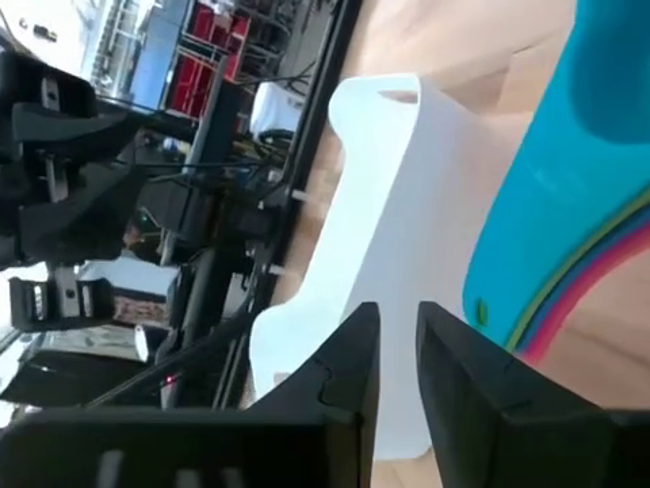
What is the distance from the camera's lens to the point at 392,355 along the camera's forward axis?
0.196 metres

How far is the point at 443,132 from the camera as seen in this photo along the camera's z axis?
16.8 cm

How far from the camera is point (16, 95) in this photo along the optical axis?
11.99 inches

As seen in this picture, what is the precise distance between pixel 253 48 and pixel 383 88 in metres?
5.127

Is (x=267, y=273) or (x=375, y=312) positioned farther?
(x=267, y=273)

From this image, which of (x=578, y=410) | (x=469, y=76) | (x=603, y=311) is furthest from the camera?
(x=469, y=76)

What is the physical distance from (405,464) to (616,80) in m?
0.221

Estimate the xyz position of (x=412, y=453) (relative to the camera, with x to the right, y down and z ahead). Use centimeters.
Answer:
(4.7, 11.2, 22.7)

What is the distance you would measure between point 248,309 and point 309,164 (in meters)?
0.226

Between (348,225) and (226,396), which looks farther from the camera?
(226,396)

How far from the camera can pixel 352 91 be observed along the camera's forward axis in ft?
0.879

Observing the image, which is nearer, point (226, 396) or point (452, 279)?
point (452, 279)

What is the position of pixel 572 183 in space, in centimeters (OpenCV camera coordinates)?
(6.4, -1.6, 10.7)

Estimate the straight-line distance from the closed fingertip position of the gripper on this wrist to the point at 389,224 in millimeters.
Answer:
71

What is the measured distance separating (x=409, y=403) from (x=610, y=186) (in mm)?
148

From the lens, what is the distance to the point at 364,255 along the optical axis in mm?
175

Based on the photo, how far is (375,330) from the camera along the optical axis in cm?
8.6

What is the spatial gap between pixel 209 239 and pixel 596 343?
0.526 meters

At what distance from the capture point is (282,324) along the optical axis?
317mm

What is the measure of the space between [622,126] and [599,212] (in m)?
0.025

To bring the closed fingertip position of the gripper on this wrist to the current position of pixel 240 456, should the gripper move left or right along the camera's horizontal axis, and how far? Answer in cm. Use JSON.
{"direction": "left", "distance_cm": 2.5}

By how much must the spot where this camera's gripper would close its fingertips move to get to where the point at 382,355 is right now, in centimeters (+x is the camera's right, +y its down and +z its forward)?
(0.7, 3.1, 8.7)

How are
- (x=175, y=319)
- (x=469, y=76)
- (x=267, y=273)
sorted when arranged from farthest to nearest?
(x=175, y=319) → (x=267, y=273) → (x=469, y=76)

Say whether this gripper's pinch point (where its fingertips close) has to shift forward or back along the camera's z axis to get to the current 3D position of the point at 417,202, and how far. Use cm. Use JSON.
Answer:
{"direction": "forward", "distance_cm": 6.5}

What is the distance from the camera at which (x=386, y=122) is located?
0.282 metres

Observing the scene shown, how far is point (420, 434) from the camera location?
8.76 inches

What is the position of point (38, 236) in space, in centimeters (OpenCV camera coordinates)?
(-17.5, -0.4, 27.8)
